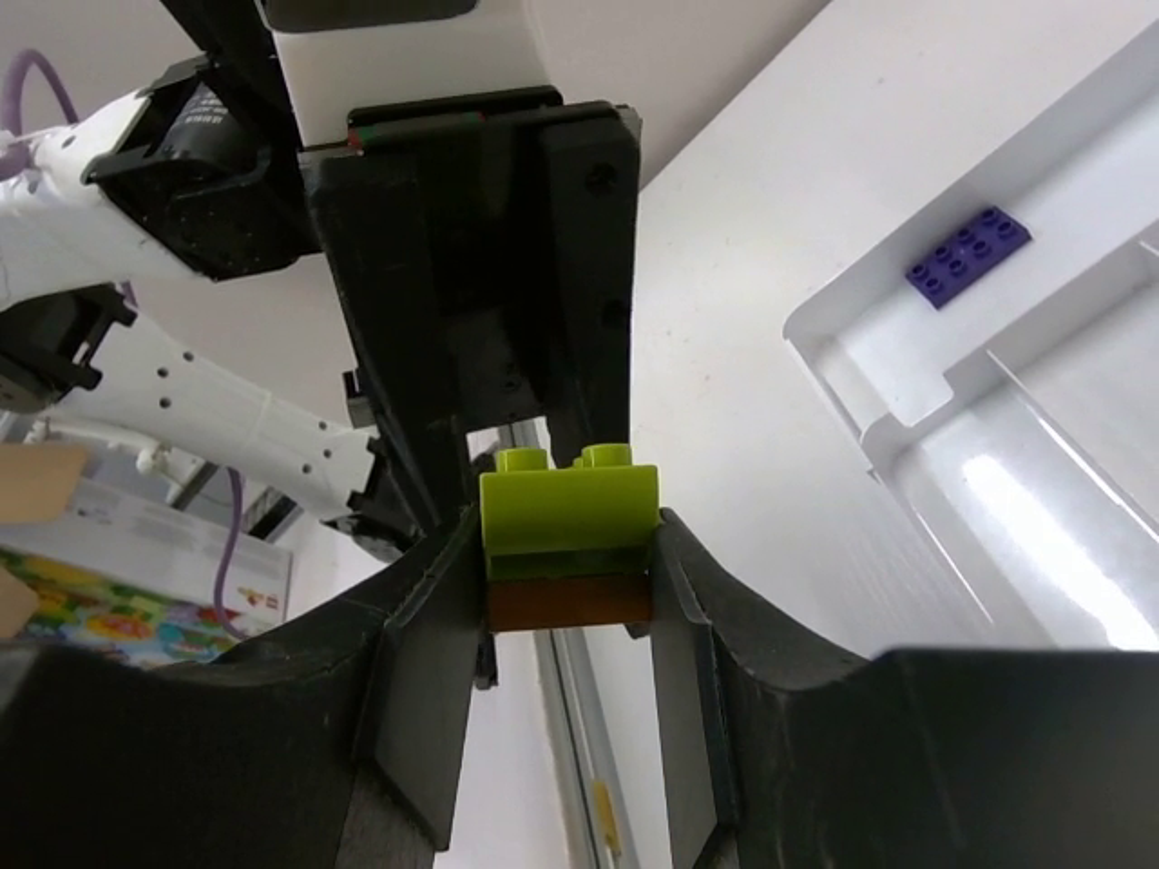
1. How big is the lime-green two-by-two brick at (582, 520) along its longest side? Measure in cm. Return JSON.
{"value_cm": 3.1}
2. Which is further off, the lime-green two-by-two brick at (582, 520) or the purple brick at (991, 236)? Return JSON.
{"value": "purple brick"}
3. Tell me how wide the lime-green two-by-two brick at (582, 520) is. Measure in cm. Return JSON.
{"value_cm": 2.0}
